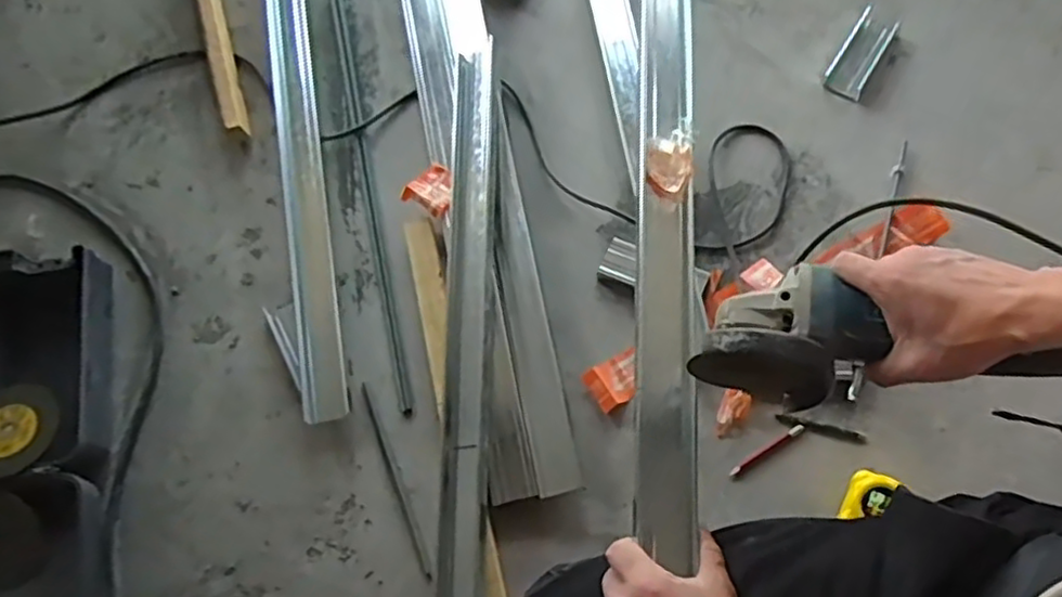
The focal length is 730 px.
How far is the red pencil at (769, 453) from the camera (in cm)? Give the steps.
Opposite edges: (730, 478), (803, 426)
Real size across the line of sight ≈ 9.7 cm
Size in pixels = √((803 - 730)² + (478 - 426)²) = 90 px
Distance from the camera = focal length × real size / size in pixels = 730 × 9.7 / 90 = 78.7 cm
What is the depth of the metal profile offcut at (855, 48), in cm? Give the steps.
Opposite edges: (874, 7), (825, 90)
Real size across the line of sight ≈ 12.0 cm
Size in pixels = √((874 - 825)² + (90 - 7)²) = 96 px
Distance from the camera = focal length × real size / size in pixels = 730 × 12.0 / 96 = 91.2 cm
